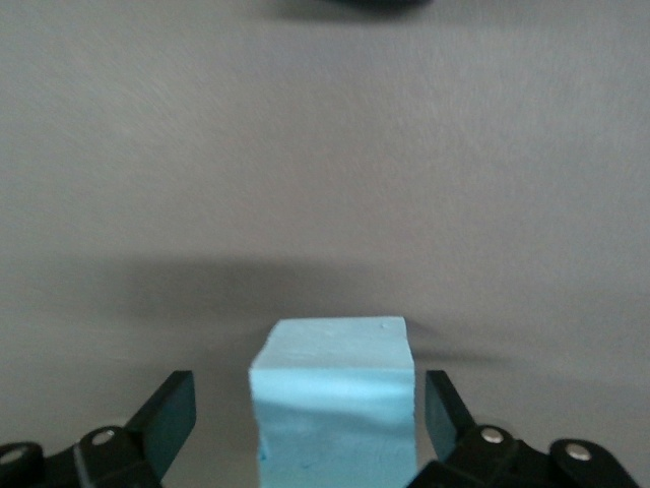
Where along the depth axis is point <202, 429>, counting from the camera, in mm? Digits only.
212
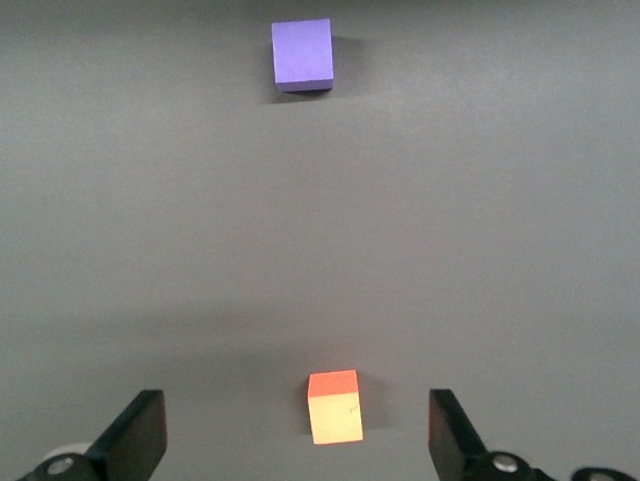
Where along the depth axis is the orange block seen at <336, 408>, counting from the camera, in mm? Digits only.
528
